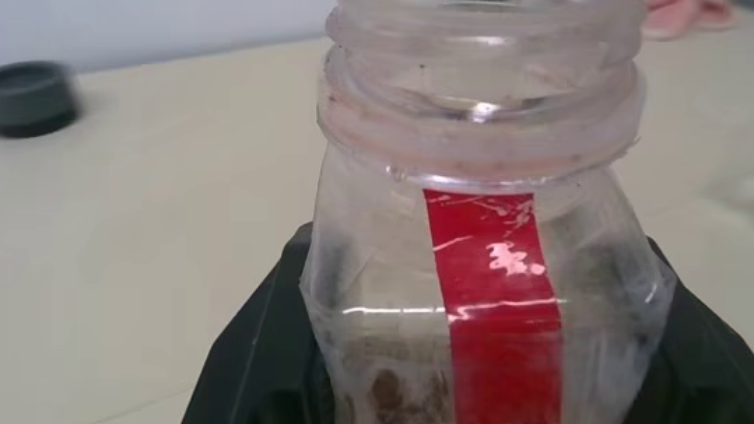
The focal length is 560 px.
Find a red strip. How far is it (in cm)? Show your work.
Position in the image: (501, 305)
Edge pixels: (452, 354), (560, 341)
Size in pixels = sqrt((560 - 452)^2 + (354 - 341)^2) = 109 px
Actual size ≈ 1.1 cm
Depth = focal length * actual size / size in pixels = 560 * 1.1 / 109 = 5.7 cm
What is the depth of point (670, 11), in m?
0.652
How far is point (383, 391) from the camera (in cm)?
6.1
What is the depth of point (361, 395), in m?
0.062
